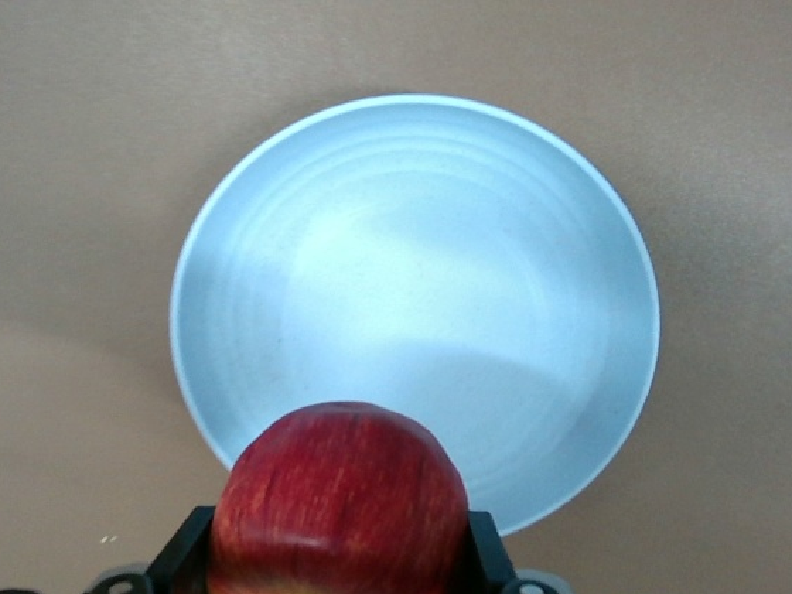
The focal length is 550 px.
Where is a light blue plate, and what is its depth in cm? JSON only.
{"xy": [417, 255], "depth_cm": 22.9}
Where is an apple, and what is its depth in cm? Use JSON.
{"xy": [338, 540], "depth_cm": 11.7}
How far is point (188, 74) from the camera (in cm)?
21.7
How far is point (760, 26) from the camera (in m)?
0.197
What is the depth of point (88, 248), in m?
0.246
